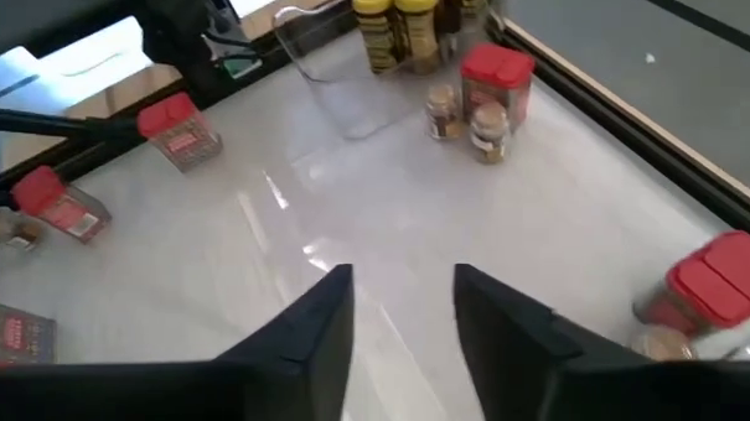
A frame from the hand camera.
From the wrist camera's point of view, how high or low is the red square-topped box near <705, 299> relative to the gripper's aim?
Down by 89 millimeters.
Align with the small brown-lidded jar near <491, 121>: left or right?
Right.
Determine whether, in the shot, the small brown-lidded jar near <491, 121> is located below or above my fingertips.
Above.
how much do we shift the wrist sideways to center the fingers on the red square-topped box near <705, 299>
Right by 207 millimeters.
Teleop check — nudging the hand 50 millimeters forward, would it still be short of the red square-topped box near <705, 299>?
Yes.
